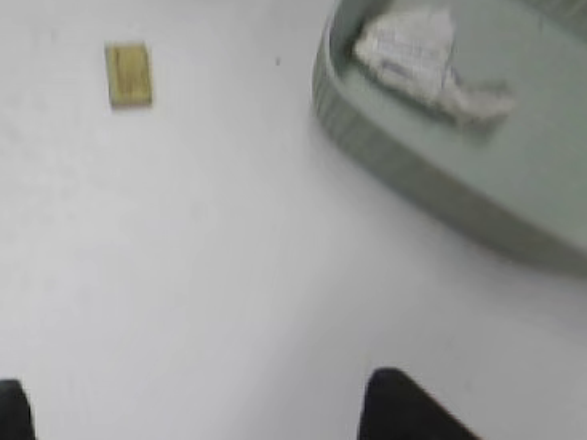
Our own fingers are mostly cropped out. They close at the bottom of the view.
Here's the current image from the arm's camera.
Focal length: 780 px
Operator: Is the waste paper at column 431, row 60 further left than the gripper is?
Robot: No
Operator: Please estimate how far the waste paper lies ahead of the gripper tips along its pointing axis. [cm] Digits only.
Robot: 30.3
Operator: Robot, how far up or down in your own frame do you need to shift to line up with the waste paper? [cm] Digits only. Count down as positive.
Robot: -0.3
